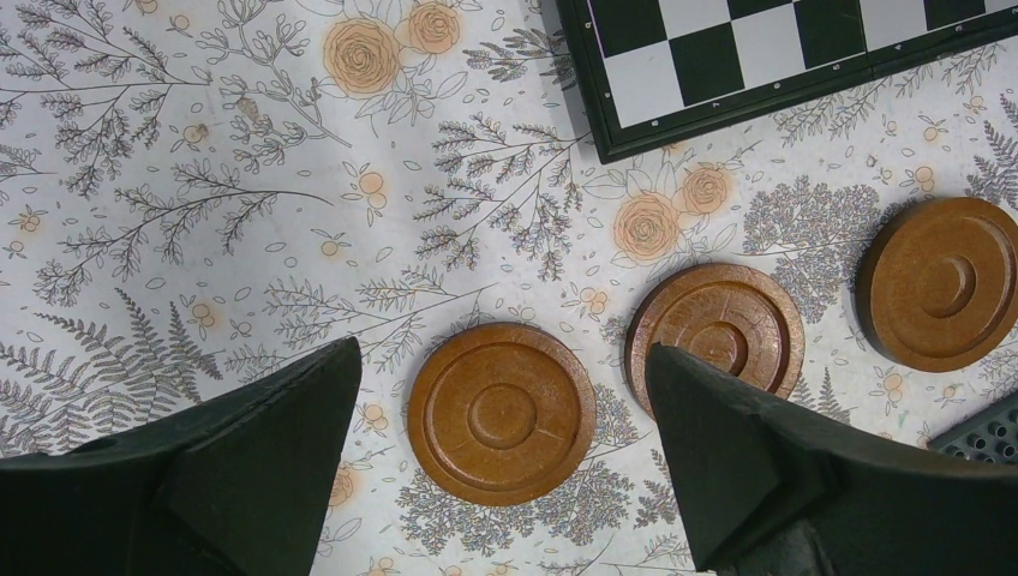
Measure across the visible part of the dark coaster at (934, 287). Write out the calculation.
True size ~ 10.7 cm
Edge pixels: (936, 201), (936, 371)
Size in the image = 371 - 201 = 170 px
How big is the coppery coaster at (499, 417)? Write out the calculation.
True size ~ 10.8 cm
Edge pixels: (408, 415), (594, 415)
Size in the image = 594 - 408 = 186 px
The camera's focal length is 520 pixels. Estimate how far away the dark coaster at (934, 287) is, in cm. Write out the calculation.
Depth = focal length * true size / size in the image = 520 * 10.7 / 170 = 32.7 cm
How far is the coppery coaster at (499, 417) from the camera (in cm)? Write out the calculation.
Depth = focal length * true size / size in the image = 520 * 10.8 / 186 = 30.2 cm
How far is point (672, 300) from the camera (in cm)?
29.7
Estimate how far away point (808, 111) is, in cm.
30.0
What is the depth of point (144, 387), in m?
0.283
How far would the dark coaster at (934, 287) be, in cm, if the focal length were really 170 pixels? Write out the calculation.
Depth = focal length * true size / size in the image = 170 * 10.7 / 170 = 10.7 cm
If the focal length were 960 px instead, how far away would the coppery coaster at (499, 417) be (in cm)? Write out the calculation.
Depth = focal length * true size / size in the image = 960 * 10.8 / 186 = 55.7 cm
